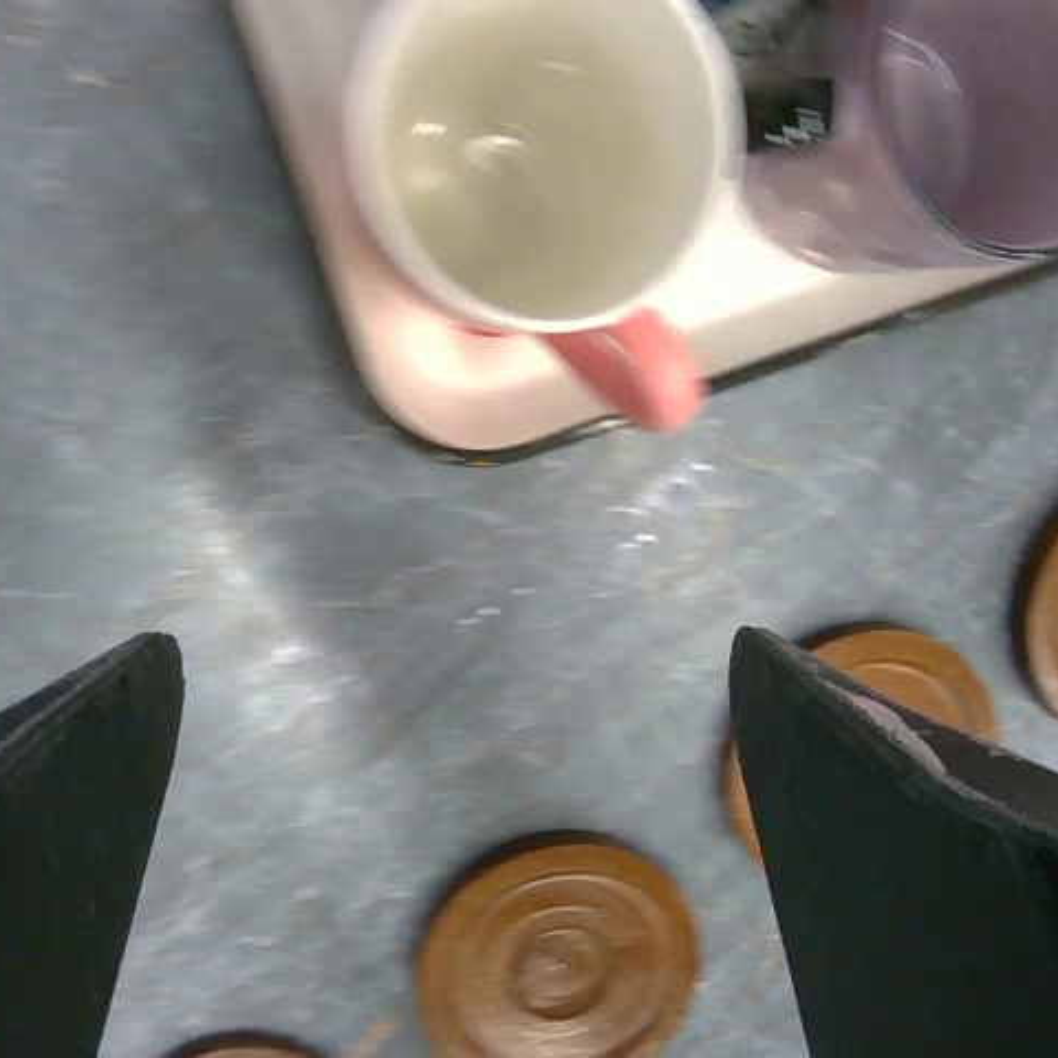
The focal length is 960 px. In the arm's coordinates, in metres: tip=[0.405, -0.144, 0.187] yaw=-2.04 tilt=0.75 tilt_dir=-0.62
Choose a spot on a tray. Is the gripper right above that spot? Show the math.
Tray: pixel (477, 395)
Going straight down, the gripper lands at: (383, 512)
Error right in the image: about 0.031 m
Error up in the image: about 0.039 m
Image right, in the arm's axes = (cos(yaw), sin(yaw)) = (cos(-2.04), sin(-2.04)) = (-0.452, -0.892)
Image up, in the arm's axes = (-sin(yaw), cos(yaw)) = (0.892, -0.452)
Move = error right * image right + error up * image up = 0.031 * (-0.452, -0.892) + 0.039 * (0.892, -0.452) = (0.021, -0.045) m
Target = tip + move = (0.405, -0.144) + (0.021, -0.045) = (0.426, -0.189) m
Length of the move = sqrt(0.021^2 + (-0.045)^2) = 0.050 m
Lined up (within 0.02 m)? 0.050 >= 0.02, so no
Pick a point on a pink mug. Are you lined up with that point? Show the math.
Pink mug: pixel (541, 111)
Going straight down, the gripper lands at: (383, 512)
Error right in the image: about 0.043 m
Error up in the image: about 0.117 m
Image right, in the arm's axes = (cos(yaw), sin(yaw)) = (cos(-2.04), sin(-2.04)) = (-0.452, -0.892)
Image up, in the arm's axes = (-sin(yaw), cos(yaw)) = (0.892, -0.452)
Move = error right * image right + error up * image up = 0.043 * (-0.452, -0.892) + 0.117 * (0.892, -0.452) = (0.085, -0.091) m
Target = tip + move = (0.405, -0.144) + (0.085, -0.091) = (0.490, -0.235) m
Length of the move = sqrt(0.085^2 + (-0.091)^2) = 0.125 m
Lined up (within 0.02 m)? 0.125 >= 0.02, so no
